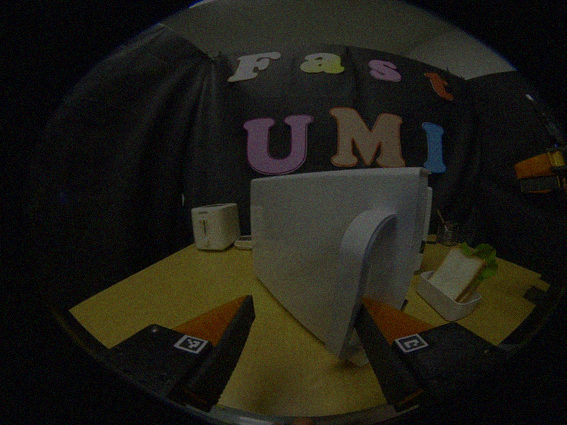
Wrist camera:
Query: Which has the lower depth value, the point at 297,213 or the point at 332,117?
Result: the point at 297,213
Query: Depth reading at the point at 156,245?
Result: 25.0 inches
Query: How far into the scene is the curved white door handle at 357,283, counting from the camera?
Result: 4.2 inches
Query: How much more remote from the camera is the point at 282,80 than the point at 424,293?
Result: 18.4 inches
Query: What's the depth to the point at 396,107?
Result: 24.9 inches
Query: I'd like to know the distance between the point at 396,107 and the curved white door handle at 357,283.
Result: 36.9 inches
